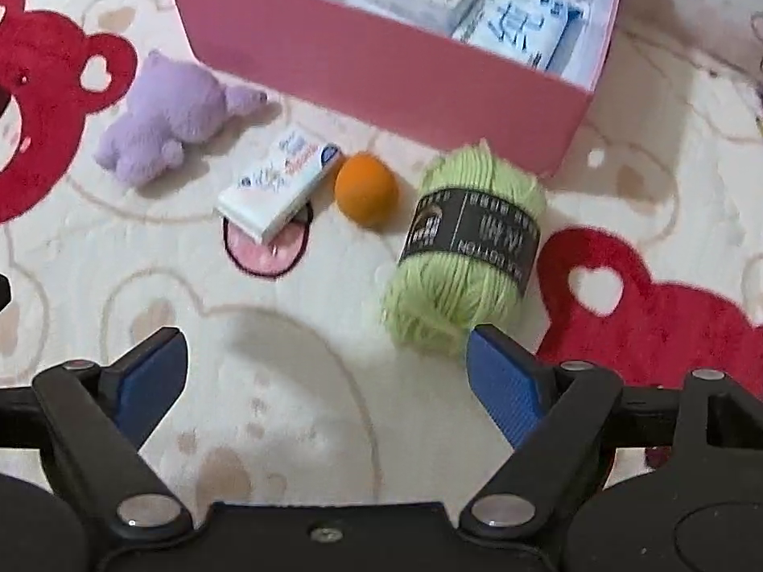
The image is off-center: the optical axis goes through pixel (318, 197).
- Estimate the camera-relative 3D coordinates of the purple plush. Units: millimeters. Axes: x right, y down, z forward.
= (-112, -60, 417)
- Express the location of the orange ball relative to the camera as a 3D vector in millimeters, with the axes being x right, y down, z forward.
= (27, -11, 388)
